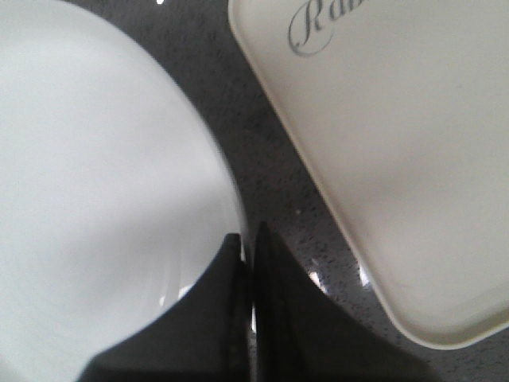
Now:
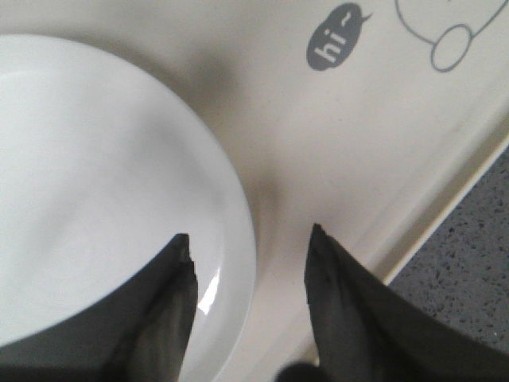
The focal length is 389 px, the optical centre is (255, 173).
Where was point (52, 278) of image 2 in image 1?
[454, 110]
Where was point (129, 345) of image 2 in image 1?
on the gripper
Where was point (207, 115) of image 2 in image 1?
out of view
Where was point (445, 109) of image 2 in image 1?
out of view
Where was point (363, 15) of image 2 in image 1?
out of view
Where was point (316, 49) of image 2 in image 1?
out of view
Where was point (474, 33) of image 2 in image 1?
out of view
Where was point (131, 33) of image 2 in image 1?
out of view
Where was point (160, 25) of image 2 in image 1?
out of view
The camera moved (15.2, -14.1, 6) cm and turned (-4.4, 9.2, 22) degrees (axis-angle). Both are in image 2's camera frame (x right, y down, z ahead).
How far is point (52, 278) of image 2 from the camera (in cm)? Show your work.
In image 1: (454, 110)
Lens distortion: small
Without the rotation = (454, 110) rotated by (4.4, -9.2, -22) degrees = (344, 28)
Disparity in x = 344 - 52 = 292 px
Pixels from centre = 344 - 255 = 89 px
Depth = (focal length * move right - pixels from centre * move ahead) / disparity = (389 * 15.2 - 89 * 6) / 292 = (5912.8 - 534) / 292 = 5378.8 / 292 = 18.4 cm
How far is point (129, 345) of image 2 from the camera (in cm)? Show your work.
In image 1: it moves with the camera, so can't triangulate
Depth: about 6.6 cm
